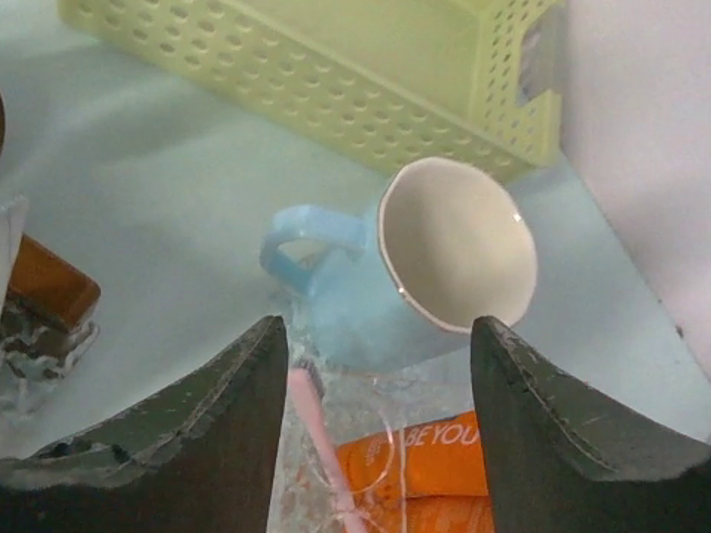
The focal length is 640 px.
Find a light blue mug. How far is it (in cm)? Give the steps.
Position in the image: (423, 267)
Edge pixels: (304, 303), (524, 223)
Apparent size = sqrt((524 - 304)^2 + (303 - 223)^2) = 234 px
Actual size: about 11.3 cm
Depth = focal length * actual size / apparent size = 640 * 11.3 / 234 = 30.9 cm
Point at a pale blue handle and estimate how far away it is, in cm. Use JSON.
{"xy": [302, 223], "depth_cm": 25.2}
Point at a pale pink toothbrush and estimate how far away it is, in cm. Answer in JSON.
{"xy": [302, 391], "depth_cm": 32.2}
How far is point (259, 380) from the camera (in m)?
0.111
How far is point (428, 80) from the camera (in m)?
0.468
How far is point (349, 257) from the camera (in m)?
0.271
